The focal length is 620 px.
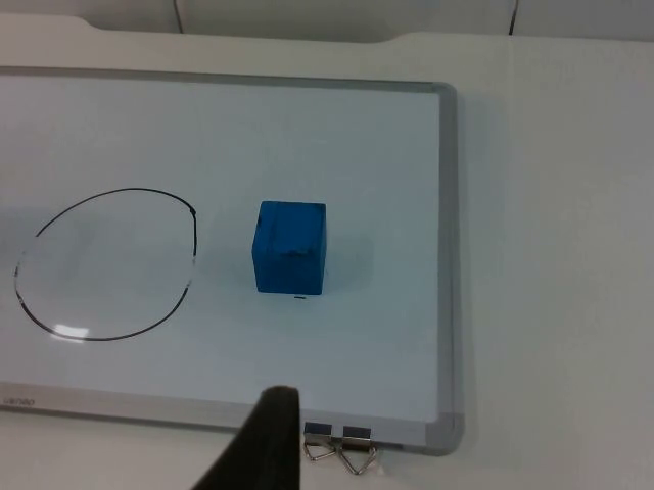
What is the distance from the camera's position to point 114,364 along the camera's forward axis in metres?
0.45

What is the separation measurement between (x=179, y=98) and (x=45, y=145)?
138mm

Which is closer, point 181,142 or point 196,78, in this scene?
point 181,142

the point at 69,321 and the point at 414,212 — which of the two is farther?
the point at 414,212

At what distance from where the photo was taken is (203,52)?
0.71 metres

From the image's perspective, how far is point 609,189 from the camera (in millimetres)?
547

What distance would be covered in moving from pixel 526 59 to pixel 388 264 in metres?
0.33

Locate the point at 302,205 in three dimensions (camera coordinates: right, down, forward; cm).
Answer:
(-1.7, -4.3, 46.6)

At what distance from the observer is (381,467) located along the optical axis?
1.292 ft

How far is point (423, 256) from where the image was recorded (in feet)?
1.64

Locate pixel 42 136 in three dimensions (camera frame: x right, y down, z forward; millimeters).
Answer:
(-277, -124, 616)

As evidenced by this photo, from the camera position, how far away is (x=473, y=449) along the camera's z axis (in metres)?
0.40

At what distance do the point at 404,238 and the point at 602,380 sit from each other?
180 millimetres

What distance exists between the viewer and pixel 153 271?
1.635ft

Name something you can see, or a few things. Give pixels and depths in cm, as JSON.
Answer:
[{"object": "binder clip", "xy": [343, 444], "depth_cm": 40.1}]

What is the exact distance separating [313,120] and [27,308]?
30.9 centimetres

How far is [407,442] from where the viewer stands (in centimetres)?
39.8

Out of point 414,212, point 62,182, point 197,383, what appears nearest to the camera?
point 197,383
